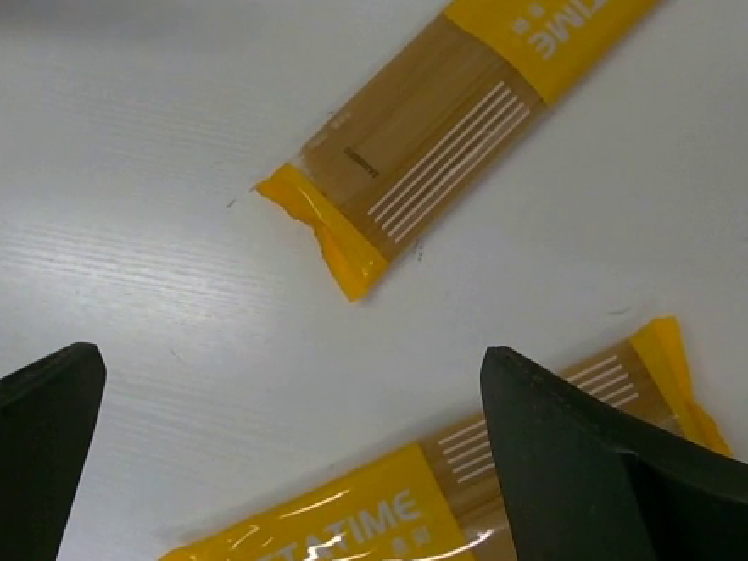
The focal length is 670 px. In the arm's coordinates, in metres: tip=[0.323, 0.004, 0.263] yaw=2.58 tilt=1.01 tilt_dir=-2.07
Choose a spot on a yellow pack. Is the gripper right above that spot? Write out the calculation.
Yellow pack: pixel (487, 70)
Going straight down, the gripper lands at: (349, 361)
Offset right in the picture ≈ 0.082 m
Offset up in the picture ≈ 0.166 m
Picture right, in the arm's axes = (cos(yaw), sin(yaw)) = (cos(2.58), sin(2.58)) = (-0.846, 0.533)
Picture up, in the arm's axes = (-sin(yaw), cos(yaw)) = (-0.533, -0.846)
Move = offset right × picture right + offset up × picture up = 0.082 × (-0.846, 0.533) + 0.166 × (-0.533, -0.846) = (-0.158, -0.097) m
Goal = tip + move = (0.323, 0.004) + (-0.158, -0.097) = (0.165, -0.093) m
Length of the move = √((-0.158)² + (-0.097)²) = 0.185 m
Lined up (within 0.02 m)? 0.185 ≥ 0.02, so no
